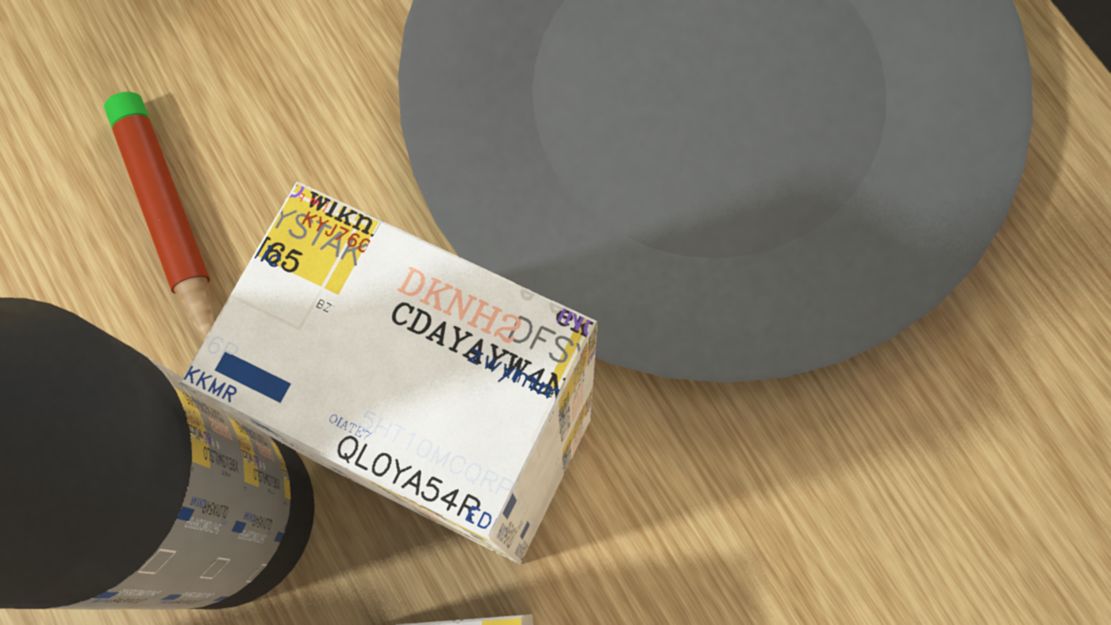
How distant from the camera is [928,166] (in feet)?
1.558

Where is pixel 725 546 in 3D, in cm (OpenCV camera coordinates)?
(6.8, 9.3, 44.6)

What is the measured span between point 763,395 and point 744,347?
0.025 m

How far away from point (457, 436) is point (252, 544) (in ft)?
0.404

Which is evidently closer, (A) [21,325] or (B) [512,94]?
(A) [21,325]

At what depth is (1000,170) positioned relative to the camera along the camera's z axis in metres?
0.465

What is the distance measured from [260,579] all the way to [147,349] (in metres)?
0.117

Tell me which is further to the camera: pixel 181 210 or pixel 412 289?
pixel 181 210

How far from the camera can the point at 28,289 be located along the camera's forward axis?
47.9 cm

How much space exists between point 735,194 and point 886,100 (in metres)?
0.080

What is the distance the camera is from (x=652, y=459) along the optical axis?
45.6cm

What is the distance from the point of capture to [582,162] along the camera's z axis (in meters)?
0.485

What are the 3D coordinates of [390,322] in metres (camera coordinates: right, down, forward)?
(-0.044, 0.003, 0.302)

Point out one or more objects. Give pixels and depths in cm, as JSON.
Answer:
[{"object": "box", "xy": [403, 370], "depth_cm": 29.9}]

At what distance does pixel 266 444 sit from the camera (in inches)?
15.76

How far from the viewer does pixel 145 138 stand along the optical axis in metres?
0.480

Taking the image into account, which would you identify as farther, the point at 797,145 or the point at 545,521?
the point at 797,145

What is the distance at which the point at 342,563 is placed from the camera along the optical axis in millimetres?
447
